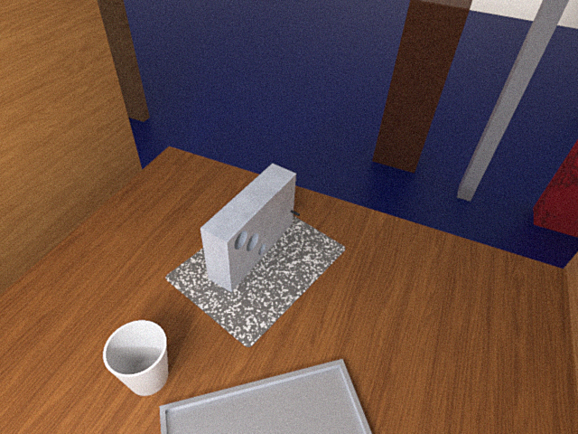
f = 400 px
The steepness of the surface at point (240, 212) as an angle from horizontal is 0°.
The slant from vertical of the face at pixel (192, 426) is 90°.
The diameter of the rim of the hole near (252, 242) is 38 millimeters.
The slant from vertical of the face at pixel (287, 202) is 0°.
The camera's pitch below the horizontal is 45°.
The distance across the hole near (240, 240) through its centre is 37 millimeters.
